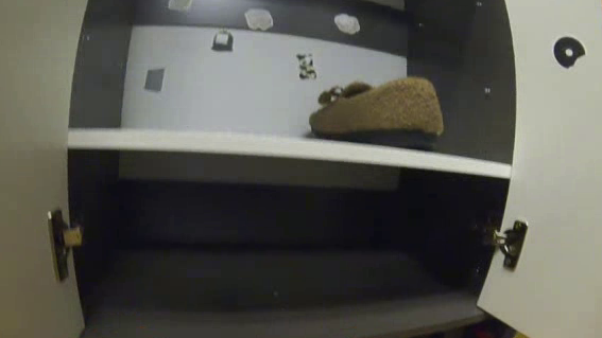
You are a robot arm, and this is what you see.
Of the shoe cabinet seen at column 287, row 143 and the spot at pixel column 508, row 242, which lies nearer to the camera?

the shoe cabinet seen at column 287, row 143

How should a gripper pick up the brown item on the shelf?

Grasp it gently across its sides.

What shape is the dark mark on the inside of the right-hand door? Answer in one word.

Ring

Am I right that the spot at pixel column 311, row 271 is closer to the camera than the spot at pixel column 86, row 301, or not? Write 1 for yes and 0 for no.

0

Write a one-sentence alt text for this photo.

An open cabinet with a brown, fuzzy shoe-like item on its white shelf and an empty dark space below.

